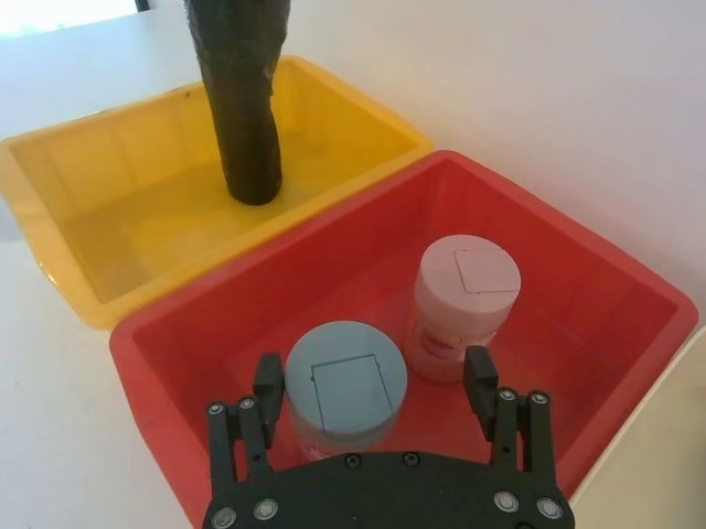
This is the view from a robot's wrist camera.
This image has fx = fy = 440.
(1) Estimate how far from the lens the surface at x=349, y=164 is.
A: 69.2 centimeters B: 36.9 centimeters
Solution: B
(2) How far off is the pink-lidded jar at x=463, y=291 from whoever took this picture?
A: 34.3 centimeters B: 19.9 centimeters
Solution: B
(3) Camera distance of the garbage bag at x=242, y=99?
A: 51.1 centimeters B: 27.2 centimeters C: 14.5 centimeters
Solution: B
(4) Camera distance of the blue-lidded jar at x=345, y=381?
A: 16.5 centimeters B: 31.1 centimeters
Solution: A
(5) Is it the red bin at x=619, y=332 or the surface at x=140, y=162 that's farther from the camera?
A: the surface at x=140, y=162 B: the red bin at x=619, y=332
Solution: A
